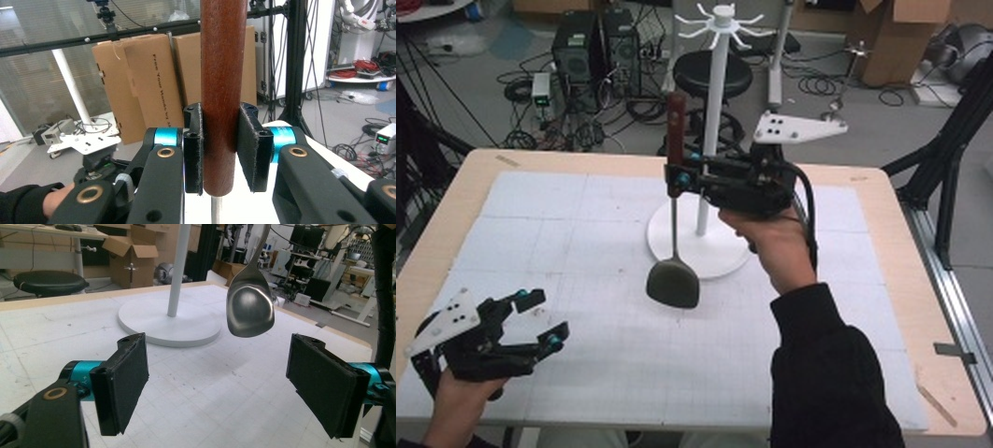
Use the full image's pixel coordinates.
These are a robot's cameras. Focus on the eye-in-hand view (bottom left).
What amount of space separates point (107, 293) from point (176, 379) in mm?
331

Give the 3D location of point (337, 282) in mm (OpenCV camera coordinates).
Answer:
(2228, -858, 3213)

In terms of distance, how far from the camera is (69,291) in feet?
3.496

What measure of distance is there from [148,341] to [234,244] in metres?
3.625

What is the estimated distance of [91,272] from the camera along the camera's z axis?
2.383 meters

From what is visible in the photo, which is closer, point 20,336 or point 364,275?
point 20,336

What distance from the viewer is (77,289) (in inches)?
42.92

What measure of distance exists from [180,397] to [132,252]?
7.067ft

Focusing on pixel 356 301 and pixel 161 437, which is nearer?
pixel 161 437

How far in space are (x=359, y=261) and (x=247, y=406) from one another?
430.4 centimetres

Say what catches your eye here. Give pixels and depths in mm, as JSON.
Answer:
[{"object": "spatula blade", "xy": [249, 308], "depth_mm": 226}]

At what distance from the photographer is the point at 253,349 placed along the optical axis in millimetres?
379

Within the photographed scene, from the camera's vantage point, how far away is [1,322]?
315 mm

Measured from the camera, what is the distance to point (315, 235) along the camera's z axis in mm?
2981

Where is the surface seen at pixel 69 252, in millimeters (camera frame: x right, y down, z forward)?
(-1115, -725, 1744)

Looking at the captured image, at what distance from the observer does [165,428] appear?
0.676 feet

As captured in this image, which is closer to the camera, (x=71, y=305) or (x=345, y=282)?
(x=71, y=305)

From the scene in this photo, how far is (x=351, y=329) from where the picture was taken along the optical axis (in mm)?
2408
